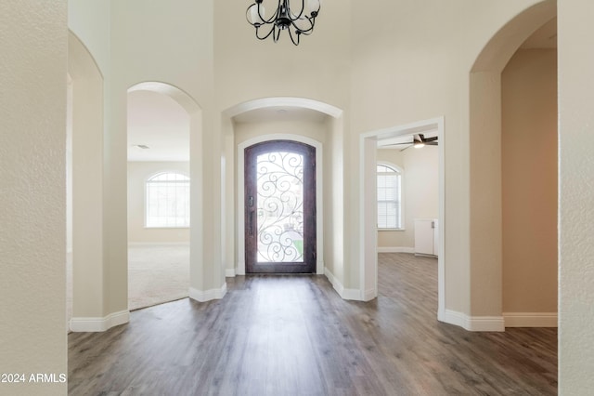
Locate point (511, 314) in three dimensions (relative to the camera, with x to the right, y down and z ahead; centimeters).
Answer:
(218, 118, 330)

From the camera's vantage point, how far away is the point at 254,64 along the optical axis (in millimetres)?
4391

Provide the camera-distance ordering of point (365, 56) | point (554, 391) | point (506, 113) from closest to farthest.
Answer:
point (554, 391) < point (506, 113) < point (365, 56)

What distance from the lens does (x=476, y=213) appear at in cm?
320

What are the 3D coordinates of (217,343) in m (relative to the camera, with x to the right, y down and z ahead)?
(-0.70, 1.28, 2.88)

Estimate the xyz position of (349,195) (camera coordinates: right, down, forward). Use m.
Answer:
(0.70, -0.03, 4.36)

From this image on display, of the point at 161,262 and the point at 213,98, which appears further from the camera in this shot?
the point at 161,262

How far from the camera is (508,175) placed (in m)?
3.33

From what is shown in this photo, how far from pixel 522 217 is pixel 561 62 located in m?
2.19

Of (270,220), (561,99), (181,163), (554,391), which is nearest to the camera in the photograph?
(561,99)

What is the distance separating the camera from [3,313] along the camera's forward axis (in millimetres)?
690

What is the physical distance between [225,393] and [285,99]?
3.52 meters

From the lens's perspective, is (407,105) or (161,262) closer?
(407,105)

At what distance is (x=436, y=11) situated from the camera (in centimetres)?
350

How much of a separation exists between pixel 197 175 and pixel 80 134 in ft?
4.53

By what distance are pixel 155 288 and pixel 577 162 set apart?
5.07 metres

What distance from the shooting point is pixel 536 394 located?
83.1 inches

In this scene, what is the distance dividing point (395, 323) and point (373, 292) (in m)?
0.94

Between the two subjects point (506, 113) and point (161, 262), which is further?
point (161, 262)

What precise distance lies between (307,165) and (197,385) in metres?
4.32

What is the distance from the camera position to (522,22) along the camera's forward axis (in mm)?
2627

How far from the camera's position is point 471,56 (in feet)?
10.2

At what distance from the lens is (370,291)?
4316 millimetres
